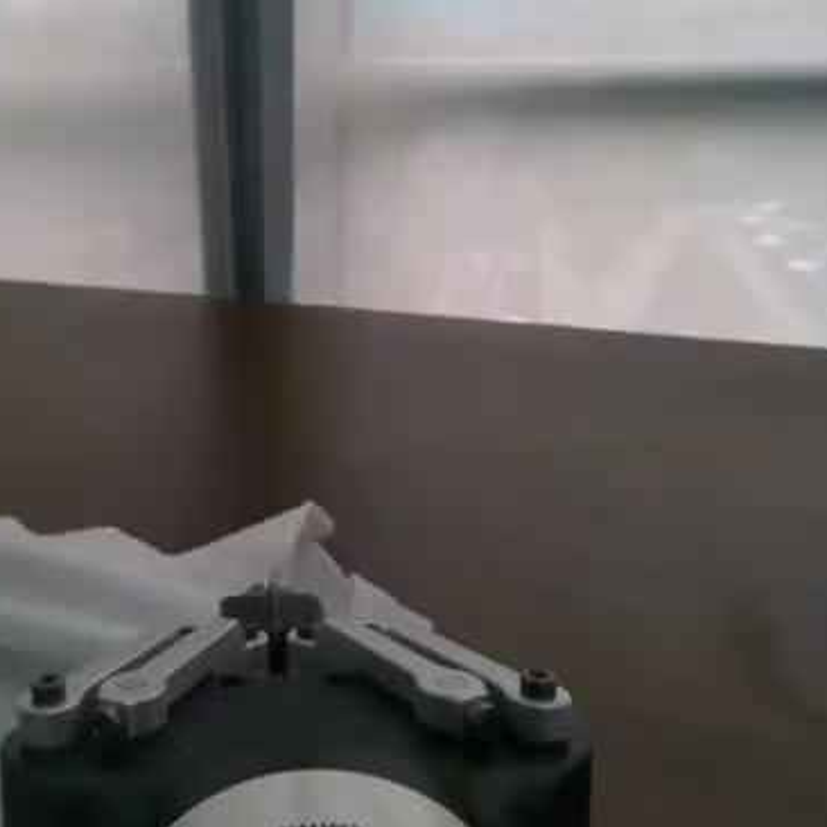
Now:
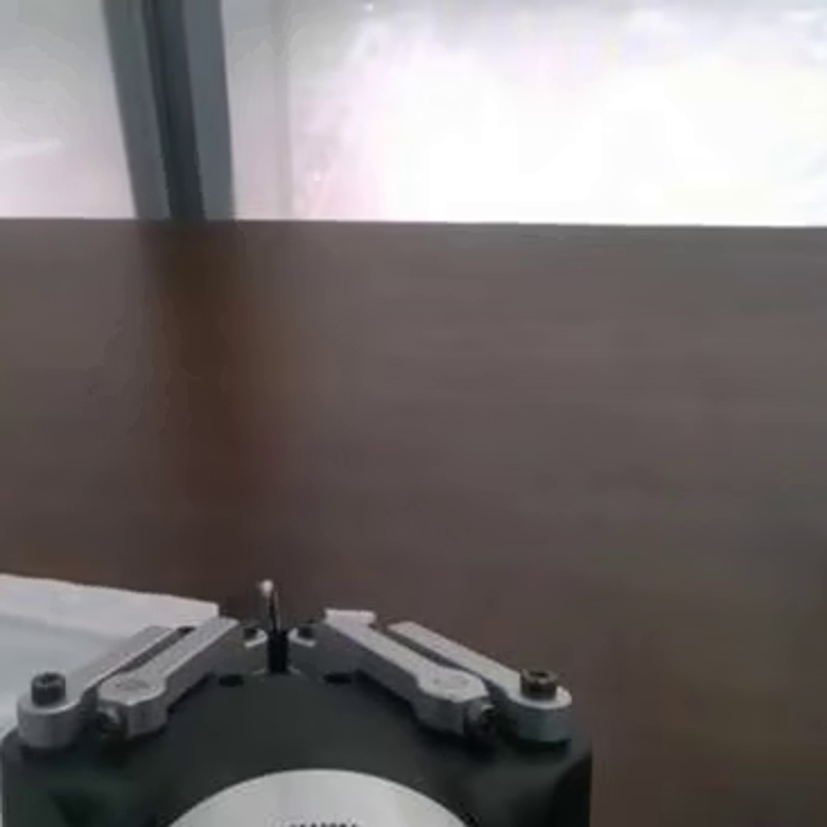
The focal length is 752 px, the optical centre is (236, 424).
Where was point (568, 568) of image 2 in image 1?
[533, 598]
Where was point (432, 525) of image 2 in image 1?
[427, 557]
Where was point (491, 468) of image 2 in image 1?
[482, 520]
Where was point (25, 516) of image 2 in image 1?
[99, 521]
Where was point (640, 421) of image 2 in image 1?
[614, 494]
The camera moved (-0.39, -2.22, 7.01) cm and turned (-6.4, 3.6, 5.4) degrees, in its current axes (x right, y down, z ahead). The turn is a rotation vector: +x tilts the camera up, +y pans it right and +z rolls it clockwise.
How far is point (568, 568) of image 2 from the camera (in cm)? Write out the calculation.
Same point in image 1: (533, 598)
Lens distortion: small
Corrected for the turn = (533, 598) rotated by (6.4, -3.6, -5.4) degrees = (486, 483)
Parallax in y = 483 - 568 = -85 px
Pixels from centre = 483 - 424 = 59 px
Depth = (focal length * move down - pixels from centre * move ahead) / parallax = (752 * (-2.22) - 59 * 7.01) / (-85) = (-1669.44 - 413.59) / (-85) = -2083.03 / (-85) = 24.5 cm
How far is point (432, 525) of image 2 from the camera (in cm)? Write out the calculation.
Same point in image 1: (427, 557)
Lens distortion: small
Corrected for the turn = (427, 557) rotated by (6.4, -3.6, -5.4) degrees = (383, 455)
Parallax in y = 455 - 525 = -70 px
Pixels from centre = 455 - 424 = 31 px
Depth = (focal length * move down - pixels from centre * move ahead) / parallax = (752 * (-2.22) - 31 * 7.01) / (-70) = (-1669.44 - 217.31) / (-70) = -1886.75 / (-70) = 27.0 cm
